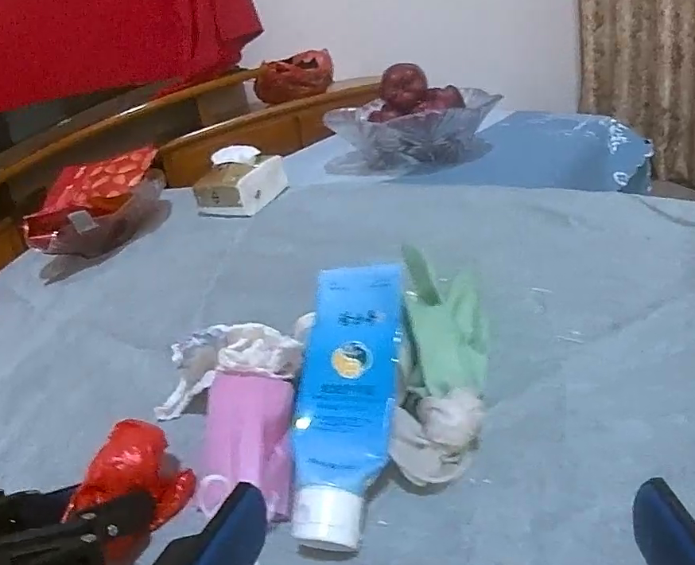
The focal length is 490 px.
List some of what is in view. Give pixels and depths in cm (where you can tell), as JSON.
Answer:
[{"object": "glass fruit bowl", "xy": [414, 125]}, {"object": "mask", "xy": [247, 435], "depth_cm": 22.2}, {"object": "tissue box", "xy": [239, 185], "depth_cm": 62.9}, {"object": "red snack packet", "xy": [96, 196], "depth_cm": 66.2}, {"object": "white wad", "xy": [446, 423], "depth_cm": 20.2}, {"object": "tube", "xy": [343, 395], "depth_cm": 22.2}]

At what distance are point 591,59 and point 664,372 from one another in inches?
98.12

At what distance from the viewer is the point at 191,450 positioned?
0.266 metres

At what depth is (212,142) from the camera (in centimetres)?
130.9

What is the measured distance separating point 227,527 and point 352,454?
118mm

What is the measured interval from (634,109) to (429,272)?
2.316 m

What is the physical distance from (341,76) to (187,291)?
61.11 inches

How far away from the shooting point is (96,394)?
13.67 inches

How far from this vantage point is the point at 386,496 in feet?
0.677

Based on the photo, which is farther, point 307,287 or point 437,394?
point 307,287

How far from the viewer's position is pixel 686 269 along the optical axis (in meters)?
0.297

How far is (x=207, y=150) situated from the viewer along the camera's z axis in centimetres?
130.9

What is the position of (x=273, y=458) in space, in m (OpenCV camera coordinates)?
(-0.037, 0.081, 0.219)

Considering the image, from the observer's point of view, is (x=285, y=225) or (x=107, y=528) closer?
(x=107, y=528)

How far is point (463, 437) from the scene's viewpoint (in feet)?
0.659

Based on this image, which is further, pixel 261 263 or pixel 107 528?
pixel 261 263

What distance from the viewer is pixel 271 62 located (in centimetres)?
141.5

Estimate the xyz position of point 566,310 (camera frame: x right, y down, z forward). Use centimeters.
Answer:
(14.3, 1.7, 29.7)
